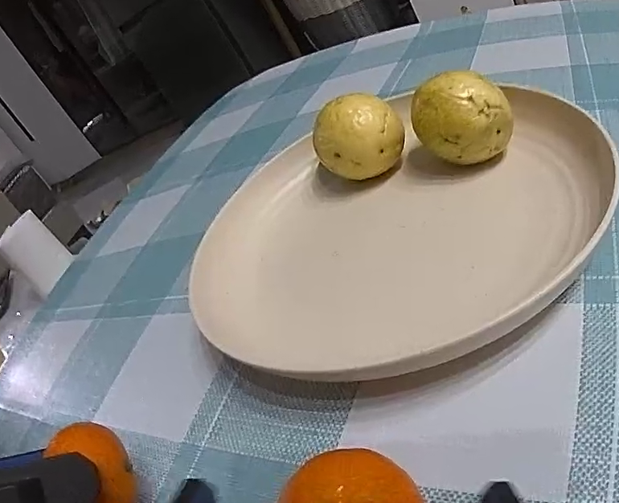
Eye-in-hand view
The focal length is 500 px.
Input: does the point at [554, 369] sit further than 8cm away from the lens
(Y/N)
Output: Y.
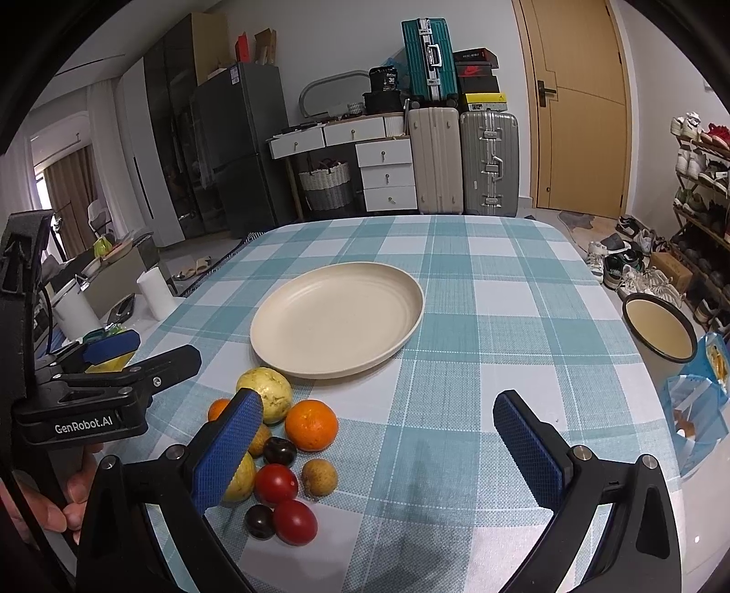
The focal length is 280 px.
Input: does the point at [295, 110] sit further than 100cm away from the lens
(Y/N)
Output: Y.
